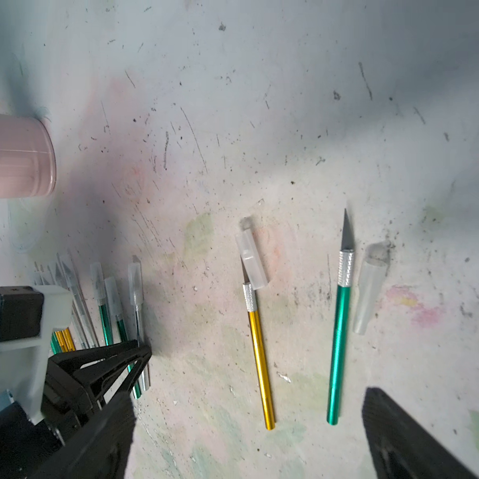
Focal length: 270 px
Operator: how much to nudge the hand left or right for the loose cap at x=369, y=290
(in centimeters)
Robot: right 7.0 centimetres
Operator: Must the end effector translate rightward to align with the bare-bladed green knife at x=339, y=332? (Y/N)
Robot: Y
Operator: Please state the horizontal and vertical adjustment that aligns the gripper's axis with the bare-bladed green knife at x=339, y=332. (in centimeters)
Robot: right 6.0 centimetres, down 3.2 centimetres
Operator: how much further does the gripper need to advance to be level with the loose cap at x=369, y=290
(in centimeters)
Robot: 6.3 centimetres
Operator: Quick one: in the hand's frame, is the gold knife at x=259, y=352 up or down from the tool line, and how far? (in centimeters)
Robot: down 7.3 centimetres
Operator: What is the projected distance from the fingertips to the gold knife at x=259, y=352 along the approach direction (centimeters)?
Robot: 9.1 centimetres
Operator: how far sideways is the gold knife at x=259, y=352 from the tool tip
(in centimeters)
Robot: right 1.2 centimetres
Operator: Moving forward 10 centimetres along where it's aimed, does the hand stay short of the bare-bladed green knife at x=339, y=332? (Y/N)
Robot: N
